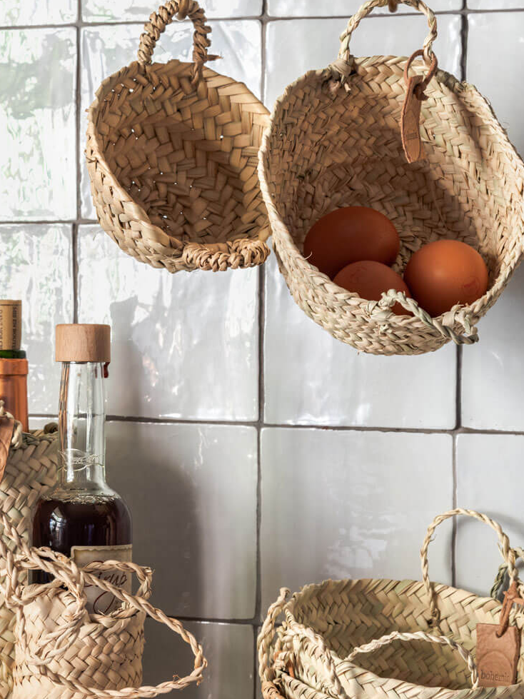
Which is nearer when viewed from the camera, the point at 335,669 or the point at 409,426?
the point at 335,669

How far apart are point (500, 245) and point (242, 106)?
0.80 feet

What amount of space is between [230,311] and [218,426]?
4.1 inches

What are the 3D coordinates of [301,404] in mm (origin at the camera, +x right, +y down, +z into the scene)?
(35, 49, 1041)

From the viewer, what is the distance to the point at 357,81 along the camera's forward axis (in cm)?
93

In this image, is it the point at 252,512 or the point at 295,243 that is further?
the point at 252,512

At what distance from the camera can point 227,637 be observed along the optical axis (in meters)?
1.05

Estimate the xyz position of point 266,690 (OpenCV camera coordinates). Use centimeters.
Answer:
(0, 26, 89)

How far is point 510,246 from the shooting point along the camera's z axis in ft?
2.82

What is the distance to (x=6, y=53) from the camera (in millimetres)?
1099

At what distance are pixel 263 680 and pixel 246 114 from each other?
458 millimetres

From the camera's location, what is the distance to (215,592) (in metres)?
1.05

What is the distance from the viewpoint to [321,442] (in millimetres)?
1037

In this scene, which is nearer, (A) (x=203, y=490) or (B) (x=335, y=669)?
(B) (x=335, y=669)

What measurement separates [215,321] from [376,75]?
0.87 feet

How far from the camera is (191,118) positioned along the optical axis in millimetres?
974

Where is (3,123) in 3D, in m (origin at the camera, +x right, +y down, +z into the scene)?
(-0.24, -0.21, 1.10)

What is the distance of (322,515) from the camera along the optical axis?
3.40ft

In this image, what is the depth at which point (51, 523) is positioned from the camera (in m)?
0.90

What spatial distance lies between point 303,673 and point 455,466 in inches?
9.6

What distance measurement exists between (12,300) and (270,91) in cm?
29
